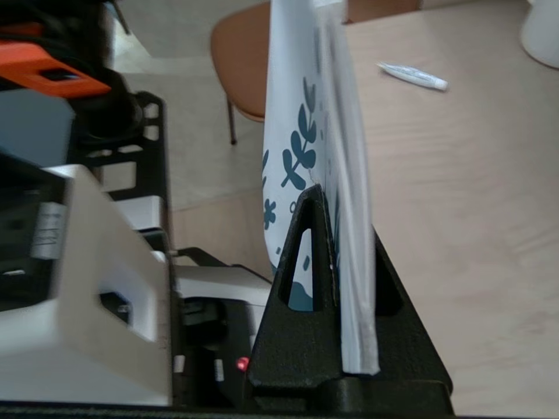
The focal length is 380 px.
camera to the tube seen at (x=413, y=76) distance pls 39.8 cm
camera to pixel (x=283, y=162) distance pls 15.8 cm
camera to pixel (x=462, y=102) distance pls 38.3 cm
camera to pixel (x=24, y=213) distance pls 24.9 cm
